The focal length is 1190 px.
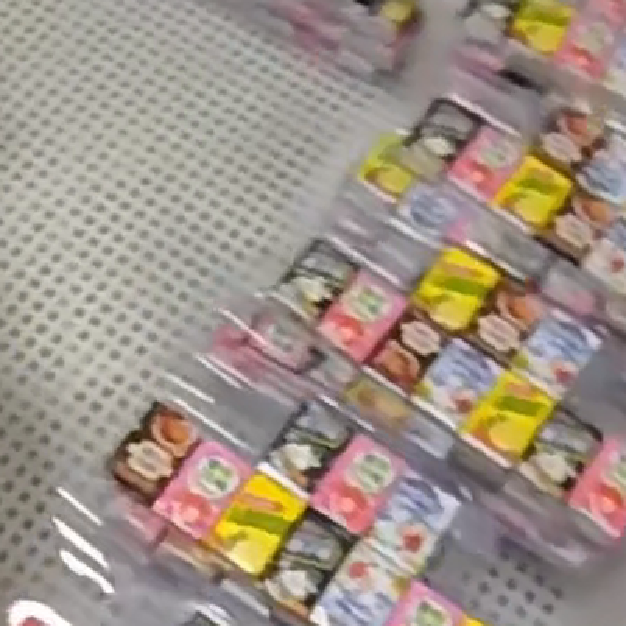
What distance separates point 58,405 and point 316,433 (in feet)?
0.308

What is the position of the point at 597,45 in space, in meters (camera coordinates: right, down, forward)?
(0.094, -0.089, 0.417)

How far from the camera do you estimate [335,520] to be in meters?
0.319

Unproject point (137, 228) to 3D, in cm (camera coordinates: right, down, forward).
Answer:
(-6.1, -2.9, 41.2)

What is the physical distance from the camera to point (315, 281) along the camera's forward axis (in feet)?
1.152

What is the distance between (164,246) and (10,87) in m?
0.088

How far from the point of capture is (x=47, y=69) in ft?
1.447

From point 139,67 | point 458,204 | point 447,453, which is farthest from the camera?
point 139,67

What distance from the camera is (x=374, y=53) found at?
1.476 feet

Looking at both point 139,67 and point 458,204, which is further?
point 139,67

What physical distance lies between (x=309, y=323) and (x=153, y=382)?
0.066m

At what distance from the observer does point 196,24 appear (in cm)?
46.1

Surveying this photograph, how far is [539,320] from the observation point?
0.356 m

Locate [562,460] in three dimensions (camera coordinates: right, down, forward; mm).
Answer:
(68, 41, 336)

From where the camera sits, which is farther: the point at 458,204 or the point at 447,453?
the point at 458,204

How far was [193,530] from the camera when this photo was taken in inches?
12.35

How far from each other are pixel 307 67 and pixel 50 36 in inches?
3.84

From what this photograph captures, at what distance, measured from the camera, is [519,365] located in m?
0.350

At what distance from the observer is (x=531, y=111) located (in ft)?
1.376

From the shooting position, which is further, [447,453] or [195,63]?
[195,63]

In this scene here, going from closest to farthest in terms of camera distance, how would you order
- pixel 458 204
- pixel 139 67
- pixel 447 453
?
pixel 447 453
pixel 458 204
pixel 139 67

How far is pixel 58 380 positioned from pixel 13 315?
2.8 centimetres
